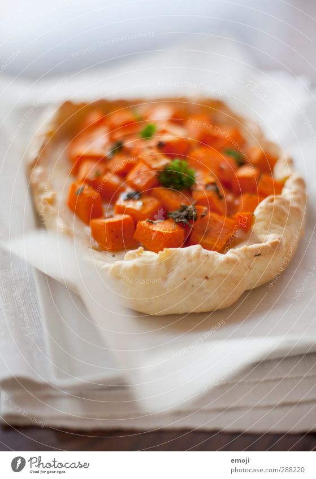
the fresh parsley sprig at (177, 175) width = 1.9 cm
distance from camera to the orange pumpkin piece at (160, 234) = 32.7 cm
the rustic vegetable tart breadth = 14.6 cm
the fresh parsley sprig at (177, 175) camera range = 35.6 cm
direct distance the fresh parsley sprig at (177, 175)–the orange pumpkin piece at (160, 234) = 4.4 cm
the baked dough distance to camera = 31.0 cm
